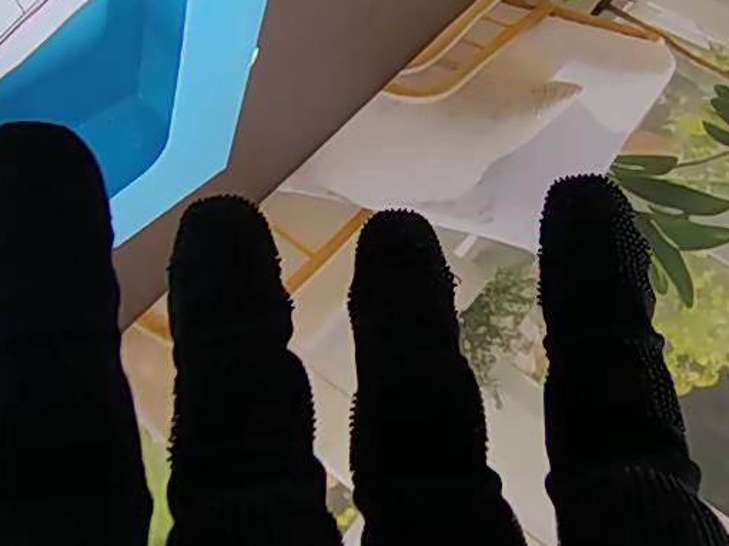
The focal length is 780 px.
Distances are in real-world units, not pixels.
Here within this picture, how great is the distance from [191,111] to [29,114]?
0.212 feet

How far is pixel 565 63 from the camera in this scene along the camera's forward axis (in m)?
0.68

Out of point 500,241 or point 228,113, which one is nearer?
point 228,113

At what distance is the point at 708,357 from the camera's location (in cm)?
56.3

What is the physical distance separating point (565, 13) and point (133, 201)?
1.769ft

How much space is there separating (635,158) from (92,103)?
46.0 cm

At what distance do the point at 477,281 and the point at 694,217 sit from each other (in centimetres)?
18.7

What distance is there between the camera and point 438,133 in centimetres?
63.7

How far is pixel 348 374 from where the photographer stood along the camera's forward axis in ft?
1.83

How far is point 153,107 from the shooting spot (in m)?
0.32

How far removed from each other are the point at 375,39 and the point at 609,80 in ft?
0.75

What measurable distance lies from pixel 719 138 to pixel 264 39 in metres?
0.42

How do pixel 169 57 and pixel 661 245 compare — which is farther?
pixel 661 245

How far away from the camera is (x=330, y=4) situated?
1.573 ft

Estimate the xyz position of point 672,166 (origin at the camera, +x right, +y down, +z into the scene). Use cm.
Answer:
(25.8, -9.0, 63.4)

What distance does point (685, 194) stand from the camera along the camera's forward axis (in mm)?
621

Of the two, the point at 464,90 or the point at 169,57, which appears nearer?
the point at 169,57

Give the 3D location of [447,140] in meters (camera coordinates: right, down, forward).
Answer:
(0.069, -0.110, 0.634)

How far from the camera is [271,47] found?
1.515 ft

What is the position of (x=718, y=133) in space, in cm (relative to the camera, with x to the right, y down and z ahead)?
(30.7, -12.1, 65.4)

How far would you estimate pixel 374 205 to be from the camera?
60.6 centimetres
